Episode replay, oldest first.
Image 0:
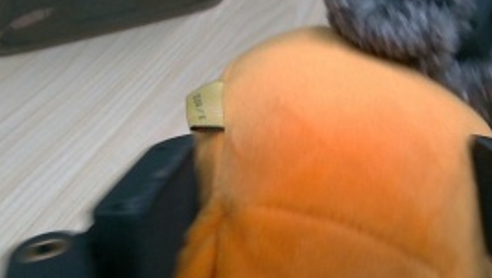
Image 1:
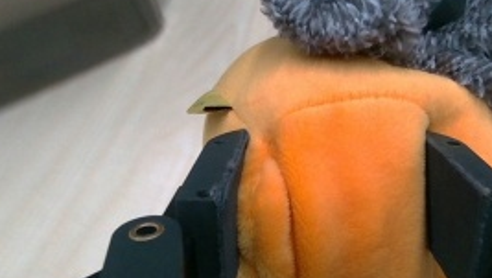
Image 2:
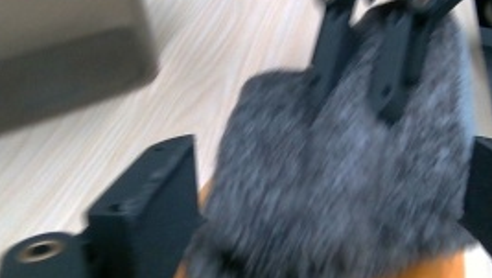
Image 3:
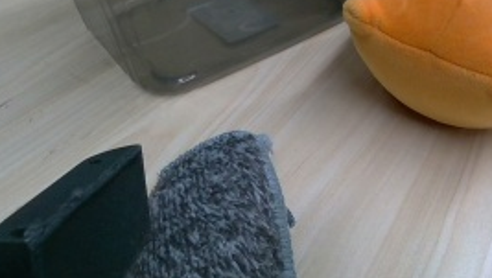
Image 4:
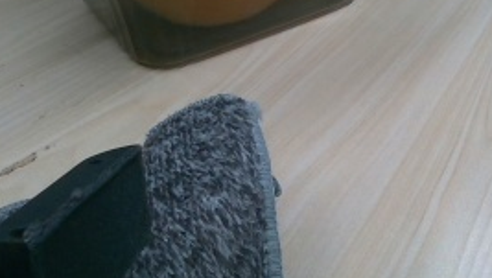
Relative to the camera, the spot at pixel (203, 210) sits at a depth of 13.0cm.
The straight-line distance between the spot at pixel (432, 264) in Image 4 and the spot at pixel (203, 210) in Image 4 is 11.1cm.
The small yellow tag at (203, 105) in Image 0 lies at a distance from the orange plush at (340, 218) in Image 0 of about 4.3cm.
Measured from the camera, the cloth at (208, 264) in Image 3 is 12.8cm away.
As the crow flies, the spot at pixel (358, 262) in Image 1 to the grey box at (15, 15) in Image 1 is 29.3cm.
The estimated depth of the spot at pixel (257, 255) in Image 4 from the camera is 13.2cm.
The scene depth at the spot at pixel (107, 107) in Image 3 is 26.3cm.
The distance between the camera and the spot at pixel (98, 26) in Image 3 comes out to 27.9cm.
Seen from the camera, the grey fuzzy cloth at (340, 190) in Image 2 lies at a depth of 13.1cm.
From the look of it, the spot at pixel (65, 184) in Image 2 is 30.8cm from the camera.
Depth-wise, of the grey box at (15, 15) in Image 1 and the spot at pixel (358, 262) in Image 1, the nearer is the spot at pixel (358, 262) in Image 1.
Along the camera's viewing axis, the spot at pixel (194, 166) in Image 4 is 14.0cm out.
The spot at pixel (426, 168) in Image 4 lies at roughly 20.8cm from the camera.
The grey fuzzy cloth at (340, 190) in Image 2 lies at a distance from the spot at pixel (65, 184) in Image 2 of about 23.9cm.
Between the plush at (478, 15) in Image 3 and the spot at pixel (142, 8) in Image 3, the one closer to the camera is the plush at (478, 15) in Image 3.
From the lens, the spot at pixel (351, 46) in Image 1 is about 9.7cm away.
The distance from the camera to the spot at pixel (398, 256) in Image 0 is 8.7cm.
